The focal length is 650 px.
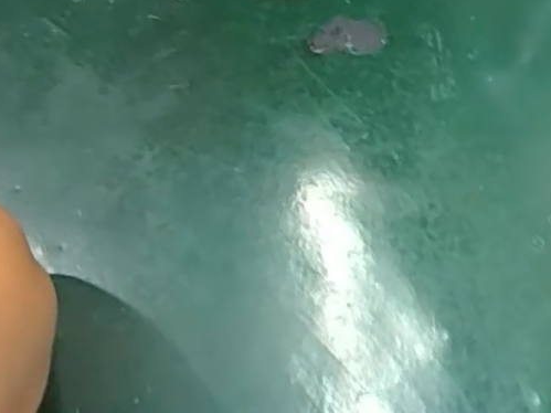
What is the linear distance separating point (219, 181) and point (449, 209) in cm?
14.3

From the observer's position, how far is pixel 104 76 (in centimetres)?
43.4

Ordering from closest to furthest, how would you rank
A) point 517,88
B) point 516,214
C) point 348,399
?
point 348,399
point 516,214
point 517,88

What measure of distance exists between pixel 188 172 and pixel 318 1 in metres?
0.16

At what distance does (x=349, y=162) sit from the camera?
0.41m

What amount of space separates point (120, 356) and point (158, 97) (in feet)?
0.55

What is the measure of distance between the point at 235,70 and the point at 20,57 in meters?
0.14

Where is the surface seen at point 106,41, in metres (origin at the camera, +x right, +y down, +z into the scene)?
(-0.116, -0.114, 0.444)

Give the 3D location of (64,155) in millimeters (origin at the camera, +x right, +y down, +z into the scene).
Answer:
(-131, -33, 410)

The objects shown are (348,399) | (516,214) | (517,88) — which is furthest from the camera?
(517,88)

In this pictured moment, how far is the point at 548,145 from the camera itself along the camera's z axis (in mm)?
409

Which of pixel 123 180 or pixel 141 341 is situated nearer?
pixel 141 341

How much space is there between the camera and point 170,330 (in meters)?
0.37

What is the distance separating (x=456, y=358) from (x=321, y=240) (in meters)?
0.10

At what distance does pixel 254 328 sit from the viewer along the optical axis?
14.44 inches

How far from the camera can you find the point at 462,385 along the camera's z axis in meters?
0.35

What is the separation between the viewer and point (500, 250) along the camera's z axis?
381mm

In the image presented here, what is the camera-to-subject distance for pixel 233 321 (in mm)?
369

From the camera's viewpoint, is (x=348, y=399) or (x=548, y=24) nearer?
(x=348, y=399)

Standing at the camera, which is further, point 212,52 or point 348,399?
point 212,52

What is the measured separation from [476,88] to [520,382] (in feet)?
0.62

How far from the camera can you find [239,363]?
35.9 centimetres

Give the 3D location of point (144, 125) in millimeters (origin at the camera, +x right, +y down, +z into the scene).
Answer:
(-84, -53, 420)
